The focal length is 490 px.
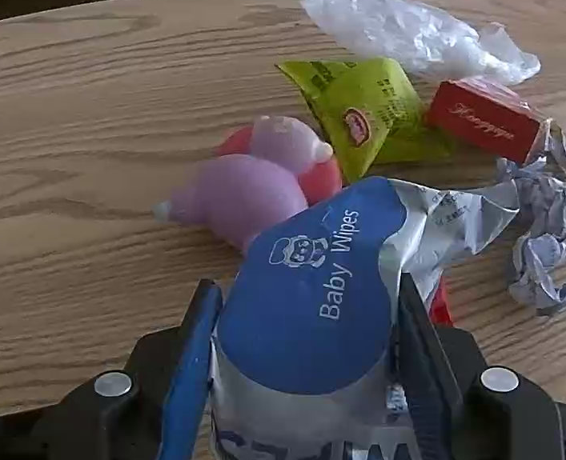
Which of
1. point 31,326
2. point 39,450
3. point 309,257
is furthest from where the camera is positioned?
point 31,326

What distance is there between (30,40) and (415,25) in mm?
280

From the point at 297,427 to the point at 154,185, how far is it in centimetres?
17.0

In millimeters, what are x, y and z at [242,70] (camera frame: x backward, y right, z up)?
(-307, -27, 103)

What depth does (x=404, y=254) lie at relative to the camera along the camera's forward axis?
0.125 metres

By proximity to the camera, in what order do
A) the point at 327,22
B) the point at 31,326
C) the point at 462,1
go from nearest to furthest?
the point at 31,326 < the point at 327,22 < the point at 462,1

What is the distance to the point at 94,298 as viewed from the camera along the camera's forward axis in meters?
0.206

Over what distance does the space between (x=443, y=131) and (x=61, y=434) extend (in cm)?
22.2

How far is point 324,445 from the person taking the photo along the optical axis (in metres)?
0.106

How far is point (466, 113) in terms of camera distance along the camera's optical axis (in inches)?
8.85

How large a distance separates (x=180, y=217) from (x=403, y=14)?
0.201 metres

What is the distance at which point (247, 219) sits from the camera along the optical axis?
0.661ft

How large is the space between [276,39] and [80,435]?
0.312 m

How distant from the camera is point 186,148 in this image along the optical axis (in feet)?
0.862

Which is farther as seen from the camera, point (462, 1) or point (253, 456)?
point (462, 1)

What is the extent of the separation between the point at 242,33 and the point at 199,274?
0.649 feet

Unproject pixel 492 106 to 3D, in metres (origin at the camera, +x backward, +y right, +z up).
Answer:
(-0.217, 0.101, 0.058)

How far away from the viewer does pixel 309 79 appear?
0.241 metres

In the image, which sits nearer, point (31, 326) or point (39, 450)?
point (39, 450)

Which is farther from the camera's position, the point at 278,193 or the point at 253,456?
the point at 278,193

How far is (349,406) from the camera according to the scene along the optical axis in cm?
10.9

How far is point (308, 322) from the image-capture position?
0.375 ft

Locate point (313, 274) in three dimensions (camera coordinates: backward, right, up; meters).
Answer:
(-0.121, 0.007, -0.011)
